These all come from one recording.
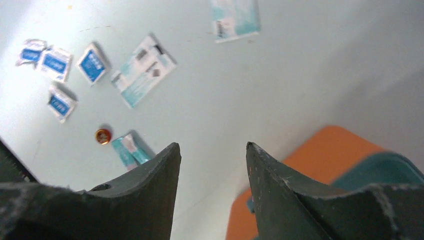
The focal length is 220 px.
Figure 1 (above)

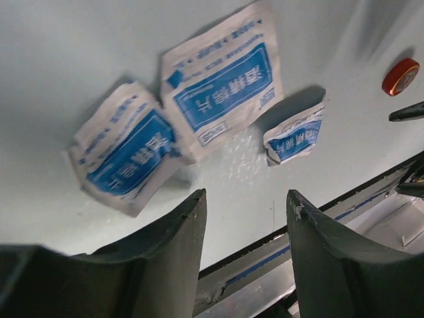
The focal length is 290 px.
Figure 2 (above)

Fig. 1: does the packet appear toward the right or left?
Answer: left
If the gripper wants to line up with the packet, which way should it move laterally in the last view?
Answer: left
